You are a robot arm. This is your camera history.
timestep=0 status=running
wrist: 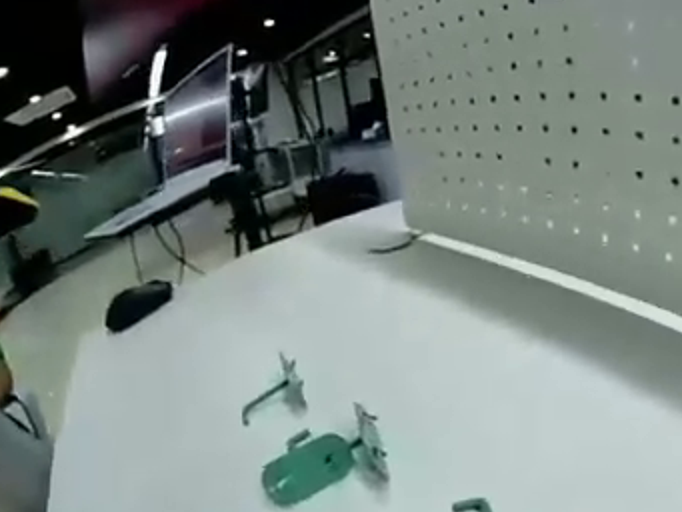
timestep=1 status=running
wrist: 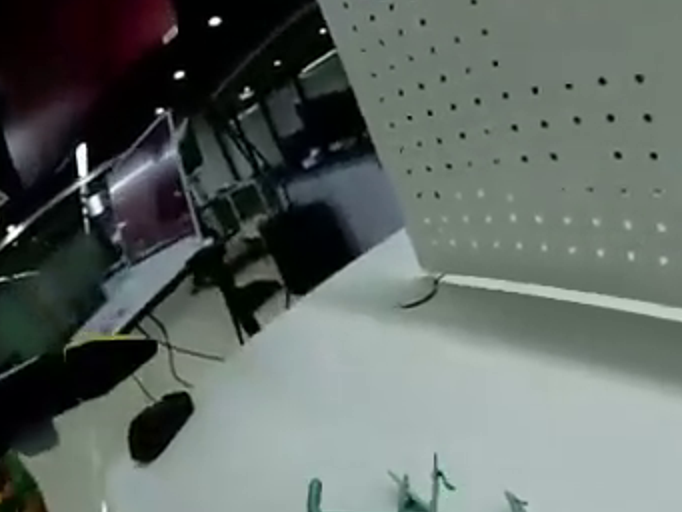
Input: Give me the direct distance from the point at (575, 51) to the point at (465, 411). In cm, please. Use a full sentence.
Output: Taking depth into account, the point at (575, 51) and the point at (465, 411) are 25.7 cm apart.
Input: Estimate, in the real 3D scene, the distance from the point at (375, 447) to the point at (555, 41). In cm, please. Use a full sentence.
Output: The distance separating the point at (375, 447) and the point at (555, 41) is roughly 30.5 cm.
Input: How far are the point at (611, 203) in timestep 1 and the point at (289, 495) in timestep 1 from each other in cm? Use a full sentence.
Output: In the real scene, the point at (611, 203) in timestep 1 and the point at (289, 495) in timestep 1 are separated by 30.9 cm, point to point.
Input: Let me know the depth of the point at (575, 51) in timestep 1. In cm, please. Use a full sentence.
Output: The point at (575, 51) in timestep 1 has a depth from the camera of 22.2 cm.
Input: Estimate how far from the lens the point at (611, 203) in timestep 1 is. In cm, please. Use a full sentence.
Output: Measured from the camera, the point at (611, 203) in timestep 1 is 25.2 cm away.
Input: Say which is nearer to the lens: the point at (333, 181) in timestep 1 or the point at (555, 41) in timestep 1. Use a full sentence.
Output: Looking at the point at (333, 181) in timestep 1 and the point at (555, 41) in timestep 1, what sits nearer the lens is the point at (555, 41) in timestep 1.
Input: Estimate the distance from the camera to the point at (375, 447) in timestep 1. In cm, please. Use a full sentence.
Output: The camera sees the point at (375, 447) in timestep 1 at a depth of 27.0 cm.
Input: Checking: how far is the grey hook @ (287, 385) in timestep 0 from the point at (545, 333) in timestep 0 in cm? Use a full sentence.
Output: The segment joining the grey hook @ (287, 385) in timestep 0 and the point at (545, 333) in timestep 0 has a length of 17.1 cm.
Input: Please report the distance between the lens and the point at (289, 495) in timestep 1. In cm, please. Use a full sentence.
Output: The point at (289, 495) in timestep 1 appears at a camera distance of 26.2 cm.
